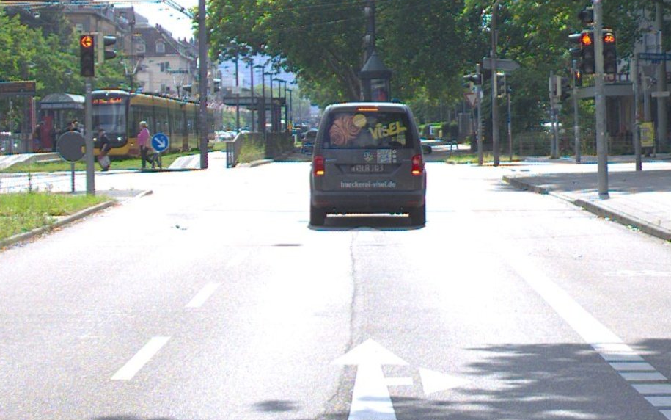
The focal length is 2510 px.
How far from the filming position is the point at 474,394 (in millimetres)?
14166

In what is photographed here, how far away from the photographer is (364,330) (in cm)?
1866

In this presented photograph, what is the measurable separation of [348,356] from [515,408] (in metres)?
2.94

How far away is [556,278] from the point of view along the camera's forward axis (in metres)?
24.9

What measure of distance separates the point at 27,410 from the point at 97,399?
1.78 ft

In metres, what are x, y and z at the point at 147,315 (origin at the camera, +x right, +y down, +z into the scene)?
(-1.48, 0.82, 19.89)

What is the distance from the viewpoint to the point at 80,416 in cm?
1304

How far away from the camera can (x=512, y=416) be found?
515 inches

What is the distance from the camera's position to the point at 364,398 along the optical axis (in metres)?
14.1

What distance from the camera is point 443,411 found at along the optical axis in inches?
523

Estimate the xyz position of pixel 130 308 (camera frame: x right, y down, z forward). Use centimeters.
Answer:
(-167, 80, 2070)

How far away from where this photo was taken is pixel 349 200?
37073 millimetres

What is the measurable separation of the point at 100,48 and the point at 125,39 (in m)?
0.53

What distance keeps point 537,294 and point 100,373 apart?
7960mm

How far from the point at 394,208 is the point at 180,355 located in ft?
68.6

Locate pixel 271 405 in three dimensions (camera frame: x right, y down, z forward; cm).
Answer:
(-34, 104, 1354)

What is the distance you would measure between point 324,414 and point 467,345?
4.32 meters

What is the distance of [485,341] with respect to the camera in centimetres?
1772
